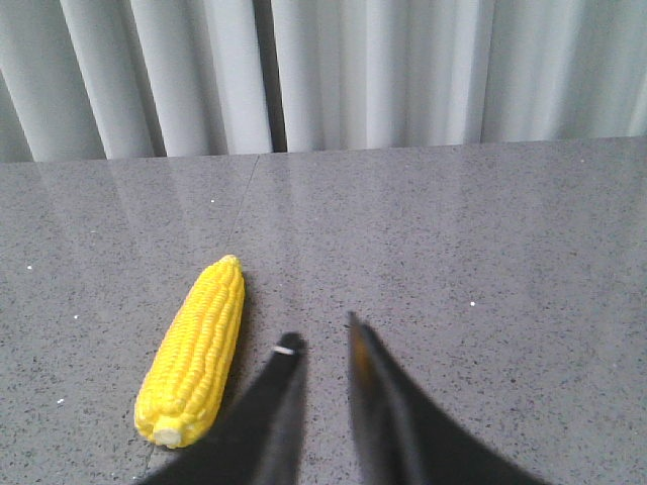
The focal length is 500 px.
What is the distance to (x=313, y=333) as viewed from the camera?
397 mm

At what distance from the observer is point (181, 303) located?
439 millimetres

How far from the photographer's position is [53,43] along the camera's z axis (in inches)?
26.13

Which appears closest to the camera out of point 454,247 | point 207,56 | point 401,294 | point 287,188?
point 401,294

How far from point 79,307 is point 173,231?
5.27 inches

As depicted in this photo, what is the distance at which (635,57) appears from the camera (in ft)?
2.10

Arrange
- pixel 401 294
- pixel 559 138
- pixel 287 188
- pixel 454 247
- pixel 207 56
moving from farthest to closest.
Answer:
pixel 559 138, pixel 207 56, pixel 287 188, pixel 454 247, pixel 401 294

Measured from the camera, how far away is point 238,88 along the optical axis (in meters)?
0.67

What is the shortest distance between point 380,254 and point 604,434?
23.4cm

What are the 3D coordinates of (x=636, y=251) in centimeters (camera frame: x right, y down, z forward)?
(29.2, 1.9, 46.4)

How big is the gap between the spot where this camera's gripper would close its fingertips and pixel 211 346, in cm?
23.3

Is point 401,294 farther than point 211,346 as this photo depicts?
Yes

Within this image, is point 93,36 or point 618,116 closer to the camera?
point 93,36

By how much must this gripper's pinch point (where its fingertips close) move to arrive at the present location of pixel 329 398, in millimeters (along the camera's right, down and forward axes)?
(3, 84, 227)

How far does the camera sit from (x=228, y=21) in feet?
2.05

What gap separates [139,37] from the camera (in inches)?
25.49

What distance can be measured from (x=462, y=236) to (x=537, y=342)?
148mm

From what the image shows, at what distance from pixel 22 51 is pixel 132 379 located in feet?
1.69

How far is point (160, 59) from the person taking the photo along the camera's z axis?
650mm

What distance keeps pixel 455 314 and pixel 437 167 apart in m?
0.28

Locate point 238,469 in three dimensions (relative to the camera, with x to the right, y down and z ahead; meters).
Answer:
(-0.011, 0.031, 0.064)

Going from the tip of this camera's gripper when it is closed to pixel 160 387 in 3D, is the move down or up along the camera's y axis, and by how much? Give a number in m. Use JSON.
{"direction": "down", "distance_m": 0.063}

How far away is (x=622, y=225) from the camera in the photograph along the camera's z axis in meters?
0.50

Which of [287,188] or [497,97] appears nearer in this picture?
[287,188]

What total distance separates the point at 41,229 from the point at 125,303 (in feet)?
0.64

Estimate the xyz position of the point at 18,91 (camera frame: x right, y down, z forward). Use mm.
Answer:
(-408, -188, 679)

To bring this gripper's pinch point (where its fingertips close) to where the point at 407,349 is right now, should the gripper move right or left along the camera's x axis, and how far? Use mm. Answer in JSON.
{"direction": "right", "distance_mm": 63}
